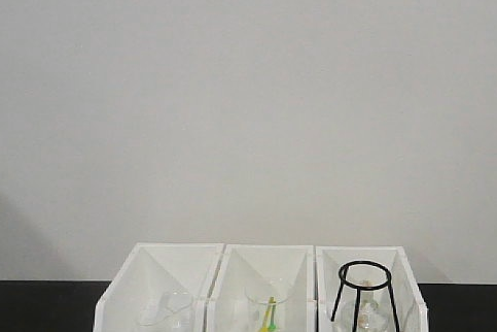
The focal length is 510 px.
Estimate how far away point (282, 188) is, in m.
0.92
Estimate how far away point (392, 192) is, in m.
0.91
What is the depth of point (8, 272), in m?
0.99
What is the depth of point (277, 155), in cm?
88.9
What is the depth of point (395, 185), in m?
0.90
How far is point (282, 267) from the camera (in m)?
0.90
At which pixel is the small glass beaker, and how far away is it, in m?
(156, 316), 0.877 m
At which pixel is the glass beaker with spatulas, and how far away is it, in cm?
(268, 319), 81.6 cm
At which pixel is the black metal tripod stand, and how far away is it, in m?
(373, 262), 0.883 m
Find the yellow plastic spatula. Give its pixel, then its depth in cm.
(264, 328), 82.2 cm
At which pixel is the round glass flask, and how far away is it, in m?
(373, 305), 0.814 m
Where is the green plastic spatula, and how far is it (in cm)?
(272, 327), 82.4 cm
